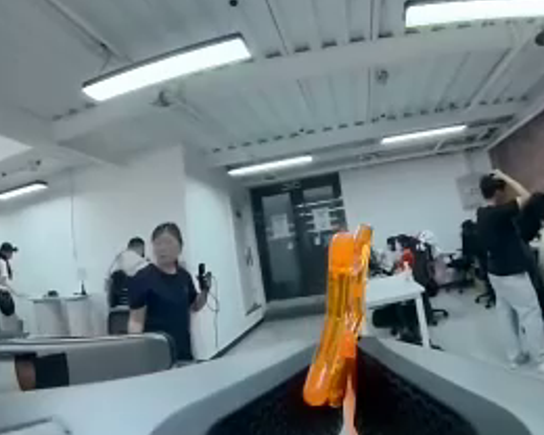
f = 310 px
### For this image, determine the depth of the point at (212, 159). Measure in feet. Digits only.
16.0

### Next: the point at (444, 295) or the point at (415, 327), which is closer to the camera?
point at (415, 327)

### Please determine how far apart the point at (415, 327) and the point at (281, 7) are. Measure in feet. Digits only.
10.0

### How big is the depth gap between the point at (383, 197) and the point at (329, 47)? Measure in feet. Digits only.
8.6

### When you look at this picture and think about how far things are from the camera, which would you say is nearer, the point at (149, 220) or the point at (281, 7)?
point at (281, 7)

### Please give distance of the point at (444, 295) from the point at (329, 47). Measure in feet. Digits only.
13.7

